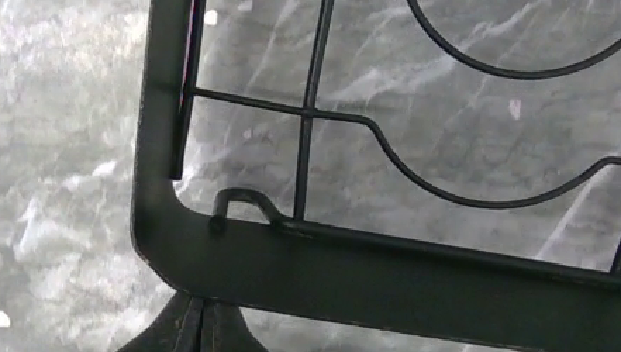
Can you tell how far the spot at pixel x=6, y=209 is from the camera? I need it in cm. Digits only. 18.5
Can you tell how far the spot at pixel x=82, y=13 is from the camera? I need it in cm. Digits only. 17.5
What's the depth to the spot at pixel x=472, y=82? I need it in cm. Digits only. 18.9
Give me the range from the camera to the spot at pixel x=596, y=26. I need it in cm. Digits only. 18.8
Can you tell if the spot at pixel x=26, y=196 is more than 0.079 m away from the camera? Yes
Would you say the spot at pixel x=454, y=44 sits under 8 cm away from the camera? No
